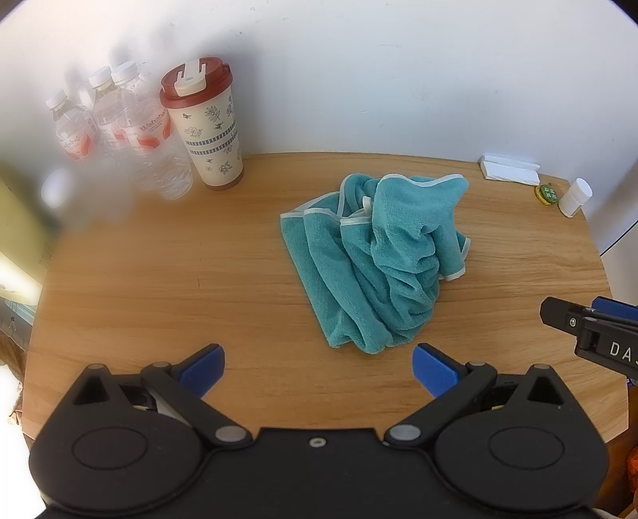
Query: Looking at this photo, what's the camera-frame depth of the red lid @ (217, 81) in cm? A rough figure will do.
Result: 25 centimeters, roughly.
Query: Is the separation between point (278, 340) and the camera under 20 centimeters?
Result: no
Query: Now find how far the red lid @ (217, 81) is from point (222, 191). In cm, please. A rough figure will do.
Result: 18 centimeters
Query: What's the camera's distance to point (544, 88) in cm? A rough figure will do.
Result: Approximately 27 centimeters.
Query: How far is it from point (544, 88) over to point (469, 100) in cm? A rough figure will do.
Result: approx 13 centimeters
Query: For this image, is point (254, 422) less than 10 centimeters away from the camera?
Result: no
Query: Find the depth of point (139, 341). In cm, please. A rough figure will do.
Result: Its depth is about 32 centimeters.
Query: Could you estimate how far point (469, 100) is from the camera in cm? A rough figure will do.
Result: It's roughly 31 centimeters from the lens.
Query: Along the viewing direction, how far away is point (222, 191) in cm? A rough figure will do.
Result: About 41 centimeters from the camera.
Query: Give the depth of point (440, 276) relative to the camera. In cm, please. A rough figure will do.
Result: Roughly 31 centimeters.
